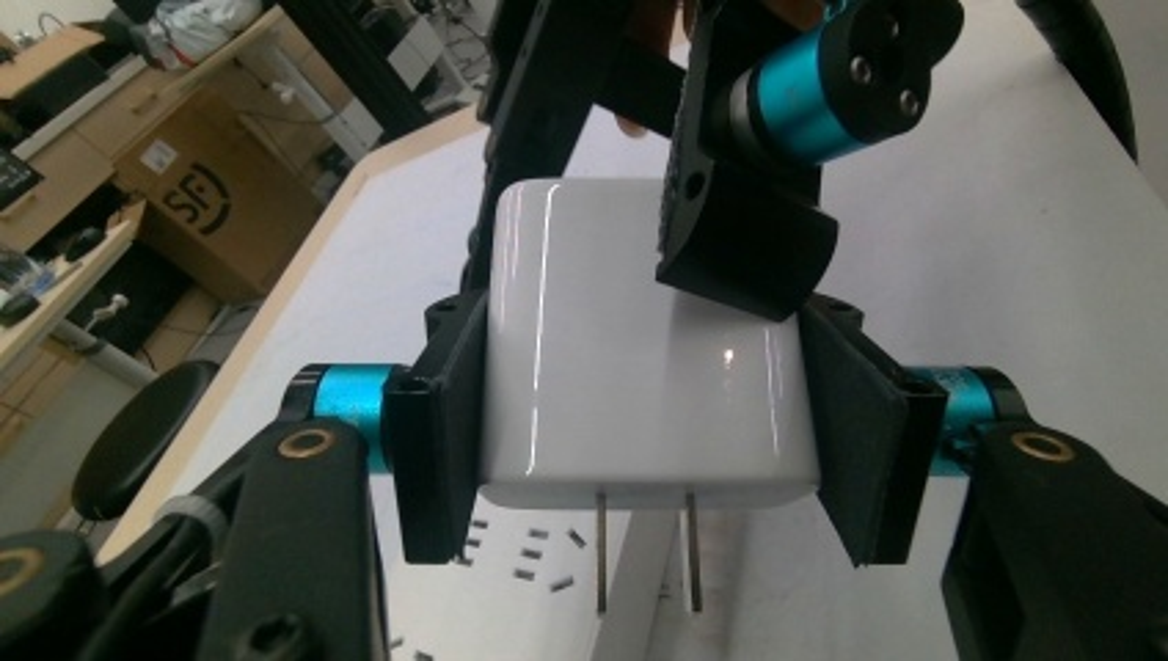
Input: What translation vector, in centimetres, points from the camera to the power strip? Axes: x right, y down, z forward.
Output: (-2.5, 8.2, 17.8)
